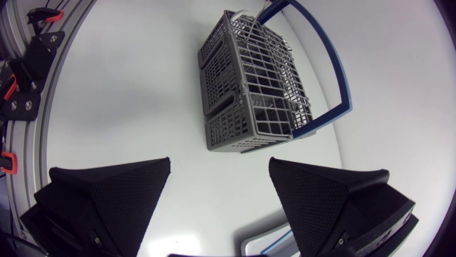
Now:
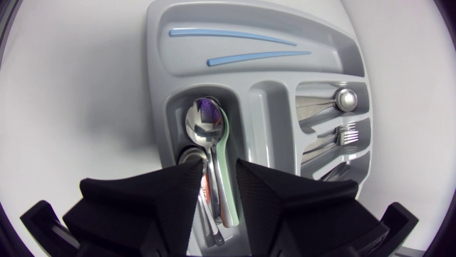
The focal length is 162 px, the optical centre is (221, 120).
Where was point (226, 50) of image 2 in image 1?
[268, 243]
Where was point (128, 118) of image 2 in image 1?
out of view
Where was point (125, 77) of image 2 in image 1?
out of view
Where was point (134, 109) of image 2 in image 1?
out of view
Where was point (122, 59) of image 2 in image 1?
out of view
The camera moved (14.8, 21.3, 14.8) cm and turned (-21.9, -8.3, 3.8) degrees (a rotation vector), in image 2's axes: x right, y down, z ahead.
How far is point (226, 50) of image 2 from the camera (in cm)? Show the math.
Match in image 1: (268, 243)
Lens distortion: too large to triangulate
Depth ≈ 16.6 cm
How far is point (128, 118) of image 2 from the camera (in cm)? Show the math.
Match in image 1: out of view, so can't triangulate
Depth ≈ 13.1 cm
